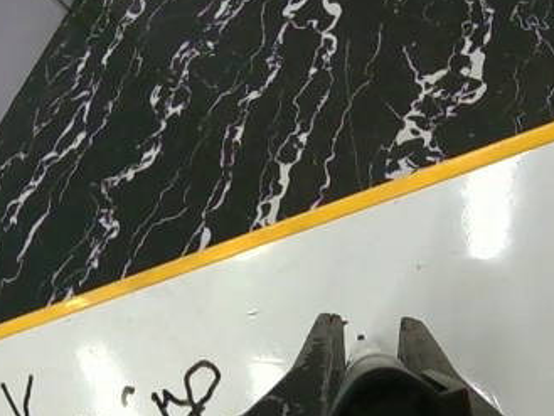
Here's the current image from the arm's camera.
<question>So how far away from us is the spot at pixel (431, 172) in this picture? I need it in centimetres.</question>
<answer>Around 21.0 cm.</answer>
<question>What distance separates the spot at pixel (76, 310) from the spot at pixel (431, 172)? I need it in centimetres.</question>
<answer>About 15.1 cm.</answer>
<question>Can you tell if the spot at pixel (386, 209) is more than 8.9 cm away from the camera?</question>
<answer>yes</answer>
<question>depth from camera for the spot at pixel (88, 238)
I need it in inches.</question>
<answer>23.0 in.</answer>
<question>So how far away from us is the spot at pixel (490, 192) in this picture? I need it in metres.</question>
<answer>I'd say 0.201 m.</answer>
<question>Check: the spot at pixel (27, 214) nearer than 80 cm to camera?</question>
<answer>yes</answer>
